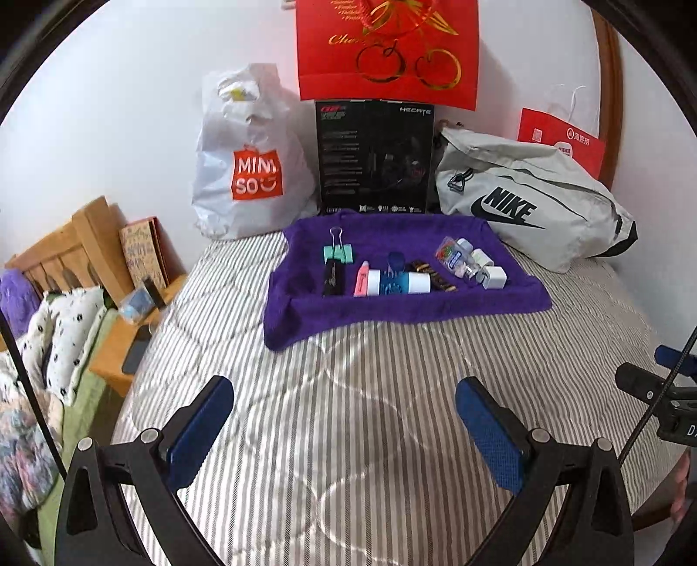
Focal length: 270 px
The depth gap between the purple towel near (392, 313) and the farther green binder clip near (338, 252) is 0.088 metres.
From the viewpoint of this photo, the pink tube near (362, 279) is 0.347 metres away.
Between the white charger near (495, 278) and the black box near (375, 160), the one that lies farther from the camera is the black box.
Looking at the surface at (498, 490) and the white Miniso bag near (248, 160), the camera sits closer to the surface at (498, 490).
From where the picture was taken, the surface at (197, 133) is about 0.465 metres away.
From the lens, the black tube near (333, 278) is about 0.349 metres away.
